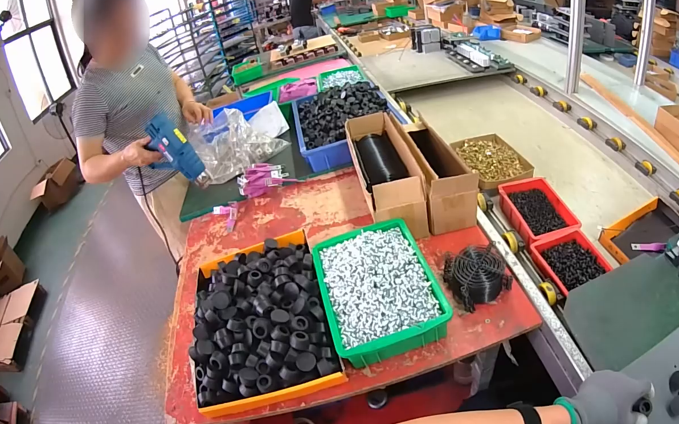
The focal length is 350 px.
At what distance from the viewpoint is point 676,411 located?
0.251 m

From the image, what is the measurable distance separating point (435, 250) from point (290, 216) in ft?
1.183

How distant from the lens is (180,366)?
1.925 ft

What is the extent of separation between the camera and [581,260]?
55.9 cm

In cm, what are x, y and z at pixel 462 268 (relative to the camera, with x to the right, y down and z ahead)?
(20.4, 9.5, 55.4)

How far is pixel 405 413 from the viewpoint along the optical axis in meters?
0.779

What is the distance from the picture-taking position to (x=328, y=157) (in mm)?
913

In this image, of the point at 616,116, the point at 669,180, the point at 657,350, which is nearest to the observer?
the point at 657,350

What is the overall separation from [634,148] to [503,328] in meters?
0.769

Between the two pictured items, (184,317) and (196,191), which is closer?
(184,317)

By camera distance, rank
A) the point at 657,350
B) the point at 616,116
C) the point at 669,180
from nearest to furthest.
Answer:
the point at 657,350
the point at 669,180
the point at 616,116

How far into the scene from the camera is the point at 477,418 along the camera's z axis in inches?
12.52

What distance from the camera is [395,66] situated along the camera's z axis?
4.891 feet

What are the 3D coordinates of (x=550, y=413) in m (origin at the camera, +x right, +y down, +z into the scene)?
(0.232, 0.235, 0.297)

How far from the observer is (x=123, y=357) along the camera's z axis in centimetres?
146.1

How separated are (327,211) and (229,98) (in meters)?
2.346

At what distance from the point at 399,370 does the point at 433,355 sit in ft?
0.191

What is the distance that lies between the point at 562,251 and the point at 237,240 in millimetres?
730

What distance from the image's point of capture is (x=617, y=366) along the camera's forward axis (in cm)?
36.4

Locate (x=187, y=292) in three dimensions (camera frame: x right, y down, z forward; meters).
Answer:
(-0.354, 0.177, 0.733)

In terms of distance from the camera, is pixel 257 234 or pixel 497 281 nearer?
pixel 497 281

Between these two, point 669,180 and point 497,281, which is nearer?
point 497,281

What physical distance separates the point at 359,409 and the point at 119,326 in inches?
60.72
